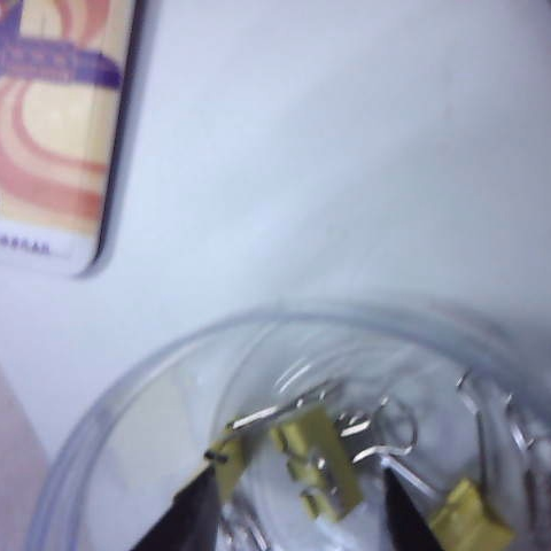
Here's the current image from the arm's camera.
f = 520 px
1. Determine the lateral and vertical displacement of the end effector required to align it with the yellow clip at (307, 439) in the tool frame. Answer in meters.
0.003 m left, then 0.021 m down.
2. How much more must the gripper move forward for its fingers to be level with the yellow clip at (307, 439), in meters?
0.027 m.
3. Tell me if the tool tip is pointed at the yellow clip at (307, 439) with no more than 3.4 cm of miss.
Yes.
